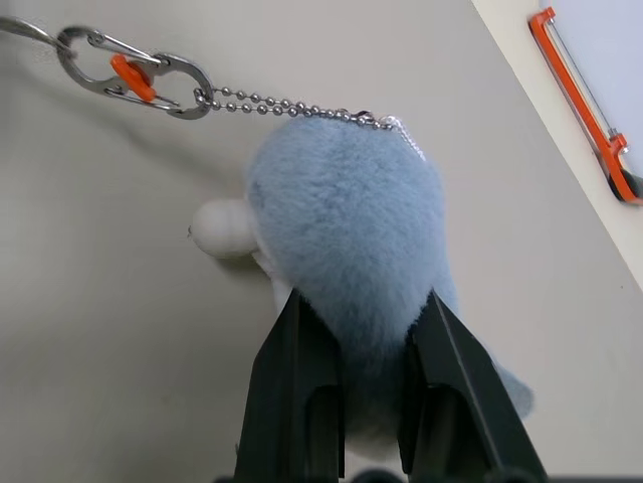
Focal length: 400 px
From the camera, how far is the point at (417, 266)? Report lengths in cm. Answer in a sentence.
=> The depth is 6.9 centimetres.
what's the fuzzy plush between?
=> the black gripper jaws
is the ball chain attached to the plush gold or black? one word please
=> silver
Length of the straight line joining the small blue-grey plush toy near (347, 230) and the point at (299, 119)? Report lengths in cm. Tell me briefly.
=> About 3.1 centimetres, straight-line.
camera to the small blue-grey plush toy near (347, 230) distance pls
Report lengths in cm. Answer in a sentence.
=> I'd say 6.7 centimetres.
what depth is the point at (299, 119) at
Report lengths in cm. Tell me briefly.
=> About 8.3 centimetres from the camera.
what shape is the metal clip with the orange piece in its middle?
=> it's shaped like a figure eight, with a loop at each end.
